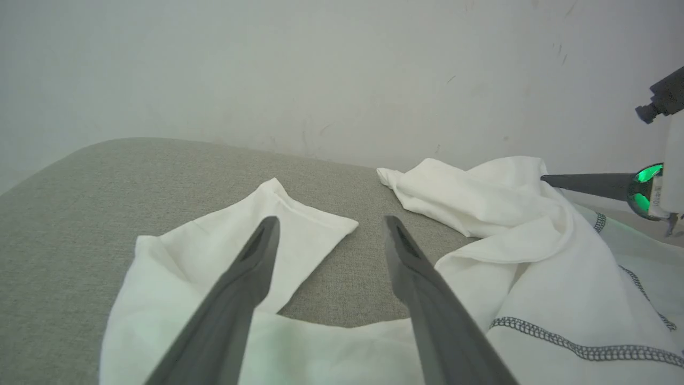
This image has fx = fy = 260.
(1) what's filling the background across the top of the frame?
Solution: a pale, scuffed wall
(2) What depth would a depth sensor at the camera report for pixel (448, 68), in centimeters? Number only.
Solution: 45
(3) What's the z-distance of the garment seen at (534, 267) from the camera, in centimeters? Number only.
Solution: 18
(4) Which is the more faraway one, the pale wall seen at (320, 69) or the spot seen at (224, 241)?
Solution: pale wall
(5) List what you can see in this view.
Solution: Rumpled white fabric with dark stitching, a grey fabric-like surface, a pale wall, two dark gripper fingers, and part of another device with a dark finger and green highlights.
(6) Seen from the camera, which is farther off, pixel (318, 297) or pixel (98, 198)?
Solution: pixel (98, 198)
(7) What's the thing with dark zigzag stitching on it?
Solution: It's a piece of white fabric, probably a garment.
